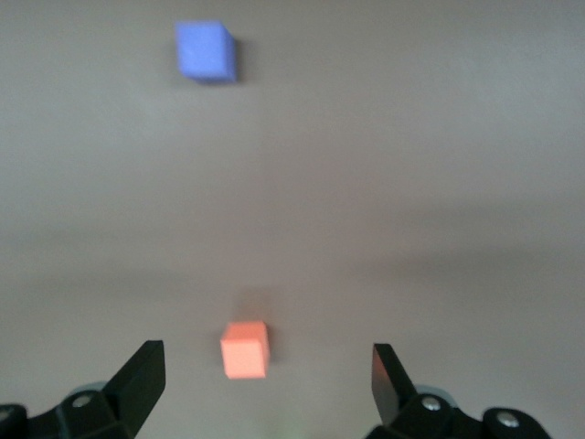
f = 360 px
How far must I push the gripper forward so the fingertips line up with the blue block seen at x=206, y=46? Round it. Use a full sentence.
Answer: Moving straight along its axis, the tool tip reaches the level of the blue block seen at x=206, y=46 after 0.32m.
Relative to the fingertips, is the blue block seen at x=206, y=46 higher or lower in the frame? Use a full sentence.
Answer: The blue block seen at x=206, y=46 is higher in the frame.
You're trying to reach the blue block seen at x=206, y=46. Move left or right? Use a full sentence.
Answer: In this image, the blue block seen at x=206, y=46 sits on the gripper's left.
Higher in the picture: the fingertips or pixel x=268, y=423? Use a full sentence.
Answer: The fingertips are higher in the picture.
